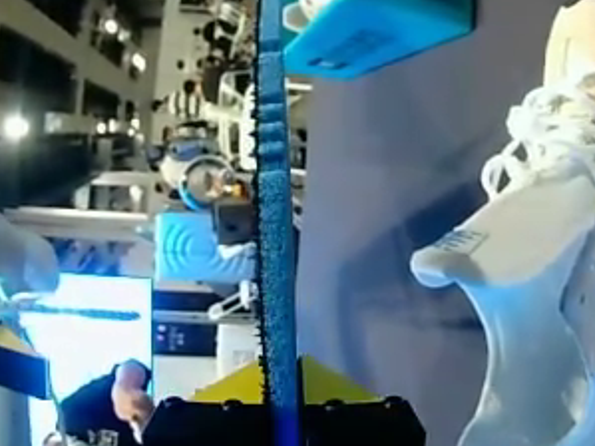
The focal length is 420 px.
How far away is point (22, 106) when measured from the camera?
5.991 metres

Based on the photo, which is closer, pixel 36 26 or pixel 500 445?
pixel 500 445

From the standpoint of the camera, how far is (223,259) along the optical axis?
327.3cm

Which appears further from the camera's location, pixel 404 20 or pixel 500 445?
pixel 404 20

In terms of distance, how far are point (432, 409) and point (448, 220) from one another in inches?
8.24

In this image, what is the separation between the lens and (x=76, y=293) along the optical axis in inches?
70.13

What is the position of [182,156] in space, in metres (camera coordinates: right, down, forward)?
(-0.971, -0.558, 3.409)

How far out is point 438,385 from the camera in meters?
0.412

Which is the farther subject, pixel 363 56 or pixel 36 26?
pixel 36 26

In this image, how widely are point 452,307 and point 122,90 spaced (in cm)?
772.8

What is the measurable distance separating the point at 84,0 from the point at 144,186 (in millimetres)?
3911

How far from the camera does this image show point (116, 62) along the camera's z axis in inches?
268.81

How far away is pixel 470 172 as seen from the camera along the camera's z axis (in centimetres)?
38.1

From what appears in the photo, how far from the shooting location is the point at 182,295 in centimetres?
449.5

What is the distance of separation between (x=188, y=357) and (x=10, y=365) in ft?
15.179

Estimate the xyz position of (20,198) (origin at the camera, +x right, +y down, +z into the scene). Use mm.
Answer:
(-4816, -387, 6167)

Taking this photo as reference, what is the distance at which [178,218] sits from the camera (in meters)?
3.268
